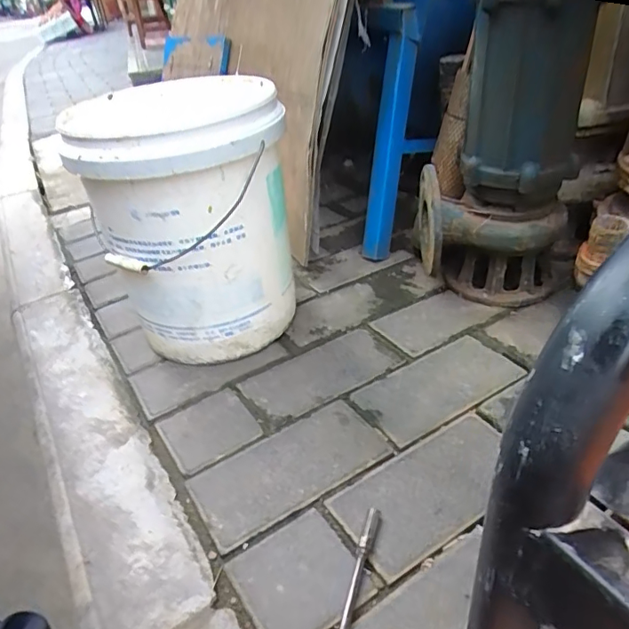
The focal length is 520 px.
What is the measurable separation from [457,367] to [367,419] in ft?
0.546

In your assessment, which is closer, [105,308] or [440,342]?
[440,342]

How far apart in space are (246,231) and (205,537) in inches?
15.86

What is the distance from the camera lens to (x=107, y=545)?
0.595m

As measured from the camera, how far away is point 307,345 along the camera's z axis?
0.864 m

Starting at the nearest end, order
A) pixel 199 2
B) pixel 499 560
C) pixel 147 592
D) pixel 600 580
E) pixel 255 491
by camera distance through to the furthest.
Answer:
pixel 600 580, pixel 499 560, pixel 147 592, pixel 255 491, pixel 199 2

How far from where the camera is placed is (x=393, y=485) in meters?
0.610

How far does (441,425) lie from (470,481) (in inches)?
3.59

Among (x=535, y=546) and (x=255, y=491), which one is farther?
(x=255, y=491)

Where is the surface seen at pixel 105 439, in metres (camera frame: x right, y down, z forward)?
(-0.297, 0.177, 0.733)

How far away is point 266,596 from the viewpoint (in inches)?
20.32

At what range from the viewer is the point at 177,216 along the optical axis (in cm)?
69.0

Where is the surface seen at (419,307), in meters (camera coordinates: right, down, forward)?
(0.188, -0.012, 0.922)

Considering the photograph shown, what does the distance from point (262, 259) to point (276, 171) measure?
141 millimetres

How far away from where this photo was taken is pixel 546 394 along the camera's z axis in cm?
12.6

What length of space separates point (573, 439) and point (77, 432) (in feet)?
2.494

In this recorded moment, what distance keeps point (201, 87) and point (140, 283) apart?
1.287 feet

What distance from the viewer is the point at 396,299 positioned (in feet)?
3.143

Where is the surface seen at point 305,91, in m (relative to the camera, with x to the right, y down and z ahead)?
(-0.019, -0.462, 1.072)

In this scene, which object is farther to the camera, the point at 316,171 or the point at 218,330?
the point at 316,171

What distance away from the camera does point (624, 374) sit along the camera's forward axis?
11.6 cm

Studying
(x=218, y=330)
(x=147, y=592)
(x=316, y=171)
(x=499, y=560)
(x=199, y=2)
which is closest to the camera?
(x=499, y=560)

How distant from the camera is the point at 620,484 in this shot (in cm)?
14.8
